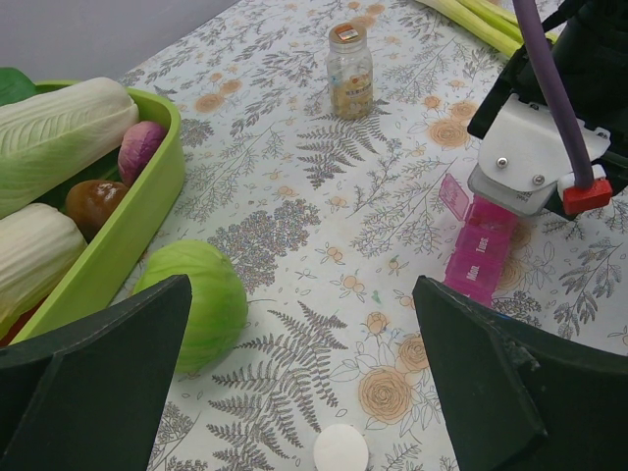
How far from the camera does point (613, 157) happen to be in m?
0.222

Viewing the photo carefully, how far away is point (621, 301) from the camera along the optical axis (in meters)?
0.302

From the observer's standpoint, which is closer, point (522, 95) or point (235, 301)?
point (522, 95)

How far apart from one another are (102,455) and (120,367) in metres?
0.019

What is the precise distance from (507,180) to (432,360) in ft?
0.401

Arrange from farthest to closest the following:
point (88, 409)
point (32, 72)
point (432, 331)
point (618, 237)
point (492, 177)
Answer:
point (32, 72)
point (618, 237)
point (492, 177)
point (432, 331)
point (88, 409)

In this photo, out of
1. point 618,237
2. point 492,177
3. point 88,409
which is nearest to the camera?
point 88,409

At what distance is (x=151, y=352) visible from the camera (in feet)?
0.373

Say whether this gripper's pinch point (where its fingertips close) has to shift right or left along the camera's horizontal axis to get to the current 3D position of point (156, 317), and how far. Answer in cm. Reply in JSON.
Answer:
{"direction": "left", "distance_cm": 4.4}

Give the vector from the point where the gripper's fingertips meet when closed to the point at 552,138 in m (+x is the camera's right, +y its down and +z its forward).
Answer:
(0.128, -0.069, 0.046)

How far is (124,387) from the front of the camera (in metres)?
0.096

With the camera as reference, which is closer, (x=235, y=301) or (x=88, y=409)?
(x=88, y=409)

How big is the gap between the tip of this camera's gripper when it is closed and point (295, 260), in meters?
0.218

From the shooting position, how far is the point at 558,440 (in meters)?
0.067

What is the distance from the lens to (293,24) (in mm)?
600

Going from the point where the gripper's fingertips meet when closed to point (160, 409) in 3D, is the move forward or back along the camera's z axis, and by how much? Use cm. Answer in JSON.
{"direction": "back", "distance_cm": 2.8}

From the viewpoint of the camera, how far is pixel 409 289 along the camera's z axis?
1.098 ft

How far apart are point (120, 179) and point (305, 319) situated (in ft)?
0.834

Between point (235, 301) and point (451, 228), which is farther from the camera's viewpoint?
point (451, 228)

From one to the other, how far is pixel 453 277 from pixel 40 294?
0.343 m

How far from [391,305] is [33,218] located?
12.28 inches

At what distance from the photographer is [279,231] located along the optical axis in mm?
389

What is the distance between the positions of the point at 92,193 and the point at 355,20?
0.458 m

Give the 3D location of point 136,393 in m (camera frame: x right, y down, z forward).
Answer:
(-0.046, 0.042, 0.104)

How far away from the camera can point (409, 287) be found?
13.21 inches

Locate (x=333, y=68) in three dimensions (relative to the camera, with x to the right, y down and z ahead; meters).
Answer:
(0.029, -0.186, 0.417)

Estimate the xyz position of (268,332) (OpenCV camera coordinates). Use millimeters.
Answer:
(-33, 80, 333)
